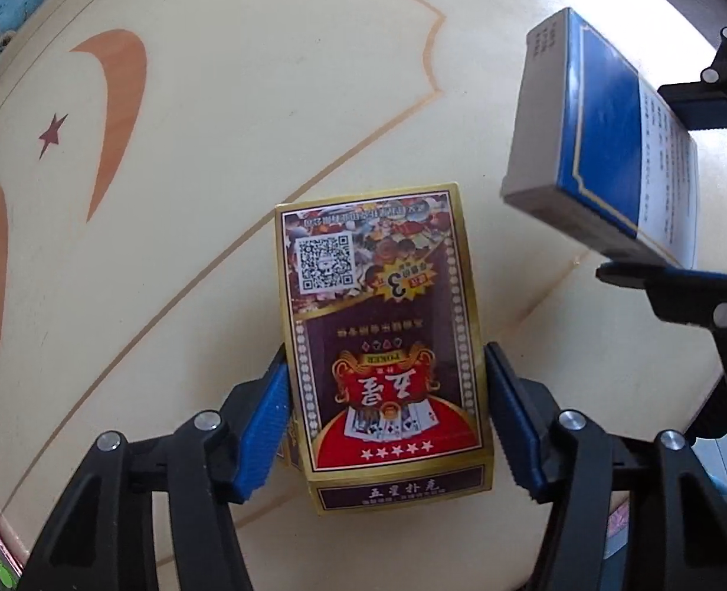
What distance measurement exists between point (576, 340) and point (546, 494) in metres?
0.093

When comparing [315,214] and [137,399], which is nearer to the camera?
[315,214]

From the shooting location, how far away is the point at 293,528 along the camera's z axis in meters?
0.142

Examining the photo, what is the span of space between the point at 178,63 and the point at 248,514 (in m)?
0.252

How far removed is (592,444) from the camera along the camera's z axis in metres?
0.065

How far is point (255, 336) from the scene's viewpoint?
0.150m

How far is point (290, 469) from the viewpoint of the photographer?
0.143 metres

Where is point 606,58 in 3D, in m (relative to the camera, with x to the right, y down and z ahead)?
(0.067, -0.065, 0.068)

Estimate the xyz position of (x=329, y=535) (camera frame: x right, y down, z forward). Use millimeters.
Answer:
(-18, 110, 140)

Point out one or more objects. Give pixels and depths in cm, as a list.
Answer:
- card box [387,343]: 10.7 cm

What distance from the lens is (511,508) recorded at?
0.133 meters

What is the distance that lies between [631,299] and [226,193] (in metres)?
0.195

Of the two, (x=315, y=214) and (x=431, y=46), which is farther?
(x=431, y=46)

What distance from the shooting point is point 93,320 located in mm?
160

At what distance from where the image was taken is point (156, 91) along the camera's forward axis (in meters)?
0.169

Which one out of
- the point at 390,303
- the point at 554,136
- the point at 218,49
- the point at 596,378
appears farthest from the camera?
the point at 218,49

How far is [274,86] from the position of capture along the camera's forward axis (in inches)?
6.28

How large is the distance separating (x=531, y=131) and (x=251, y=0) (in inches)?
8.34
